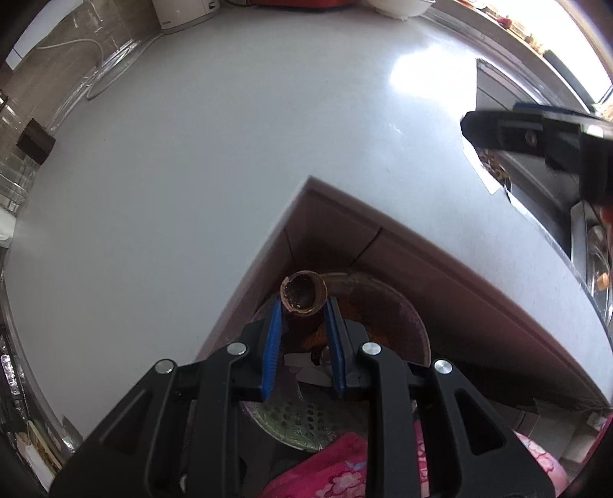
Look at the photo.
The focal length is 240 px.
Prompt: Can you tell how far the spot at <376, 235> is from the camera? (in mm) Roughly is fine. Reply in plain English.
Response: The range from the camera to the spot at <376, 235> is 224 millimeters.

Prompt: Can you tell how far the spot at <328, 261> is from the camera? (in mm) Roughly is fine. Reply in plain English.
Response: The range from the camera to the spot at <328, 261> is 370 millimeters.

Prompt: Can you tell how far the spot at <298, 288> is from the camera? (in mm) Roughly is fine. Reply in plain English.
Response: The range from the camera to the spot at <298, 288> is 125 millimeters.

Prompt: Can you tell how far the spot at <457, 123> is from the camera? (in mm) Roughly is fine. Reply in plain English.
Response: The range from the camera to the spot at <457, 123> is 188 millimeters.

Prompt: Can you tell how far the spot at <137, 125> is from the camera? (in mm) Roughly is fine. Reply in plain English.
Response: The range from the camera to the spot at <137, 125> is 200 millimeters.

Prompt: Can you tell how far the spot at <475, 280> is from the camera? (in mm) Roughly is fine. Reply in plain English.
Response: The range from the camera to the spot at <475, 280> is 154 millimeters.

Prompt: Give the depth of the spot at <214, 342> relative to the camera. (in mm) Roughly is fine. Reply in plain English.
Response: The distance from the camera to the spot at <214, 342> is 153 millimeters.

